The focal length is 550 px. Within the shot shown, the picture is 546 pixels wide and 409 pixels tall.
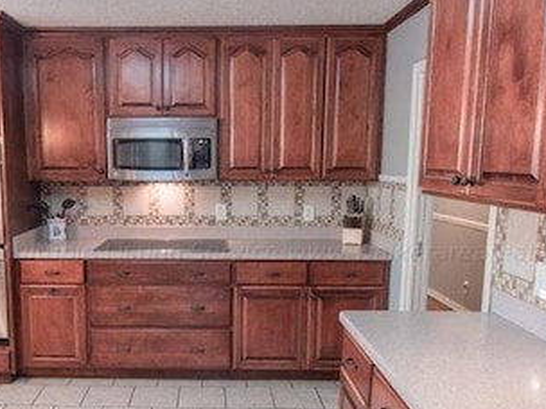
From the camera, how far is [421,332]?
6.45 ft

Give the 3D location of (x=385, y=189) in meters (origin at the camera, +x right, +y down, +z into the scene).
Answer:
(0.72, -0.09, 3.86)

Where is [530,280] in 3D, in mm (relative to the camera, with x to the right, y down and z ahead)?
(876, 274, 2059)

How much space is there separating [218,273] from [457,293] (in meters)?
2.43

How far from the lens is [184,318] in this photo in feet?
11.7

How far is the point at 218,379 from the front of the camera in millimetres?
3670

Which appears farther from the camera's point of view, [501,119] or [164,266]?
[164,266]

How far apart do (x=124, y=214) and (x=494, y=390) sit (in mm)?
3105

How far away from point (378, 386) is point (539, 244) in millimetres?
766

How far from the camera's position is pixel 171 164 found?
12.2 feet

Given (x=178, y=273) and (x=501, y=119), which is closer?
(x=501, y=119)

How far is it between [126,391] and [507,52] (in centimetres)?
286

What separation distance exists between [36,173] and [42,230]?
0.48 m

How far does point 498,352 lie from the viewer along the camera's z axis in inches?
70.9

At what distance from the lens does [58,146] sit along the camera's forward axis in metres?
3.72

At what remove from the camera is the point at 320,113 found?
3866 mm

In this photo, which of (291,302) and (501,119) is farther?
(291,302)

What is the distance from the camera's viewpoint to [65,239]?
3946 mm

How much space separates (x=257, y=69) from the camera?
3801 millimetres

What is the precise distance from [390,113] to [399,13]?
1.96ft

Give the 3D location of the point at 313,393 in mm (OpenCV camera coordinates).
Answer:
(246, 1220, 3538)
